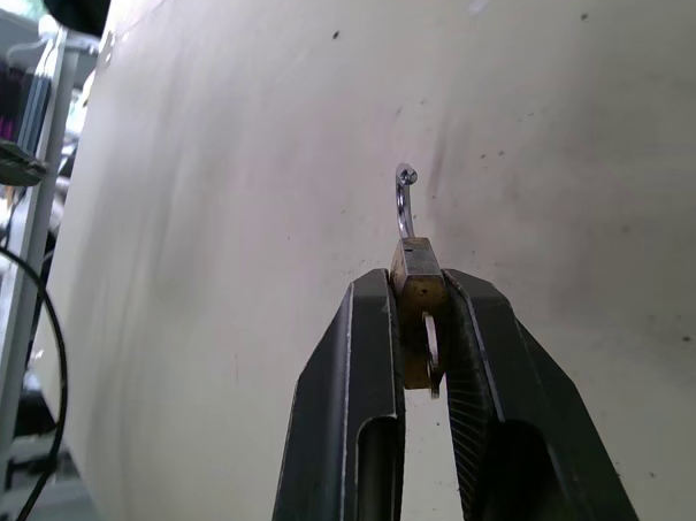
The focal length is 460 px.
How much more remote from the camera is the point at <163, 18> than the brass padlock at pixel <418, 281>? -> 263 millimeters
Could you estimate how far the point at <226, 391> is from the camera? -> 194 millimeters
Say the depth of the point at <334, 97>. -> 170 millimeters
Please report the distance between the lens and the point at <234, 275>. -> 205 millimeters
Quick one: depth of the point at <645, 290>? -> 89 millimeters
